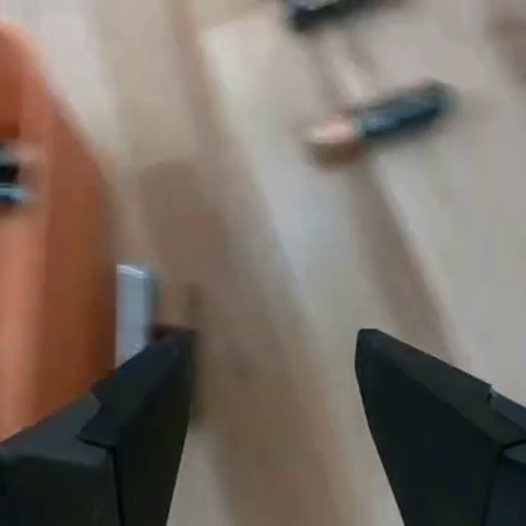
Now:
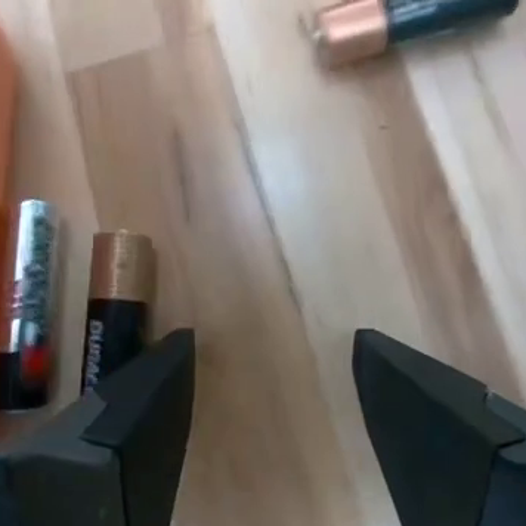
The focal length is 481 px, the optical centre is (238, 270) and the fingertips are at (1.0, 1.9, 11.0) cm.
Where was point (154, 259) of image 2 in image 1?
[200, 298]
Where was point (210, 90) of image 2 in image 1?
[239, 183]
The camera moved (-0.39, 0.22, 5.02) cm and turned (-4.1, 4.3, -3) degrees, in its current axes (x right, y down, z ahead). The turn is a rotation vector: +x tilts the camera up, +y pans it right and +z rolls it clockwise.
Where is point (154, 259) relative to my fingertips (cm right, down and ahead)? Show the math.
In image 1: (200, 298)
Lens distortion: small
With the camera's turn undone = (200, 298) rotated by (4.1, -4.3, 3) degrees = (163, 261)
Disparity in x = 163 - 154 = 9 px, too small to triangulate
Depth by eye ≈ 12.2 cm
Right of the camera = (x - centre x) × depth / focal length = (154 - 238) × 12.2 / 481 = -2.1 cm
Down from the camera = (y - centre y) × depth / focal length = (259 - 270) × 12.2 / 481 = -0.3 cm
Offset = (right, down, depth) - fingertips = (-2.1, -0.3, 12.2) - (1.0, 1.9, 11.0) = (-3.1, -2.2, 1.2) cm
Between the fingers? no
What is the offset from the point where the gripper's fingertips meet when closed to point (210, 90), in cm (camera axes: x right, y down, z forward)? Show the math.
In image 1: (239, 183)
Lens distortion: small
With the camera's turn undone = (239, 183) rotated by (4.1, -4.3, 3) degrees = (208, 146)
Disparity in y = 146 - 90 = 56 px
Pixels from centre = 146 - 270 = -124 px
Depth = (focal length × move down - pixels from centre × move ahead) / disparity = (481 × 0.22 - (-124) × 5.02) / 56 = (105.82 - (-622.48)) / 56 = 728.3 / 56 = 13.0 cm
Right of the camera = (x - centre x) × depth / focal length = (210 - 238) × 13.0 / 481 = -0.8 cm
Down from the camera = (y - centre y) × depth / focal length = (90 - 270) × 13.0 / 481 = -4.9 cm
Offset = (right, down, depth) - fingertips = (-0.8, -4.9, 13.0) - (1.0, 1.9, 11.0) = (-1.8, -6.8, 2.0) cm
Between the fingers? no
